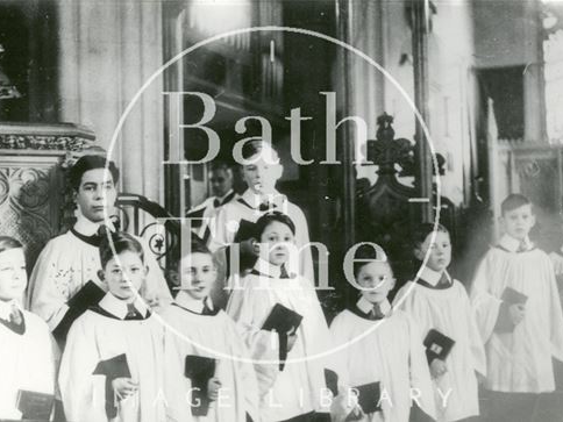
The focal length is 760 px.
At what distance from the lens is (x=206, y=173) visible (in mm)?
2616

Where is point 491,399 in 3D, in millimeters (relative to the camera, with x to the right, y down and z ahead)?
(691, 620, 2525)

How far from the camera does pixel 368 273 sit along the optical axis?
2541 millimetres

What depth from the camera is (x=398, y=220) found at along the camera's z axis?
255 centimetres

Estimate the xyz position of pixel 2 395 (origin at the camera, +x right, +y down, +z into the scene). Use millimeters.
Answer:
(-965, 641, 2635)

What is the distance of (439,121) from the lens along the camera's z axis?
101 inches

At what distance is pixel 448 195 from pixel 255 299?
28.8 inches

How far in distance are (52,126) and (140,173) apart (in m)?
0.35

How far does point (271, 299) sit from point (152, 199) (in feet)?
1.77

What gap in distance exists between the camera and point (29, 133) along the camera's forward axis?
2.68 m

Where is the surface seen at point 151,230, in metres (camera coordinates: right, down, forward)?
(-0.45, 0.07, 2.63)

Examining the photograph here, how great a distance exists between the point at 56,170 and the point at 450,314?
1.44 meters

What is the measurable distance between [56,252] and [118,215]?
0.81 ft

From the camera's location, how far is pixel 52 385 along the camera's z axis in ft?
8.60

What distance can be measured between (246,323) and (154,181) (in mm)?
585

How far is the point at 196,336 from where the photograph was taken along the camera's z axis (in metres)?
2.54

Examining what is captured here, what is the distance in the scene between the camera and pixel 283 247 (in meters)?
2.56

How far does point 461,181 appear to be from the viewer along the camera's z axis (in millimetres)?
2559
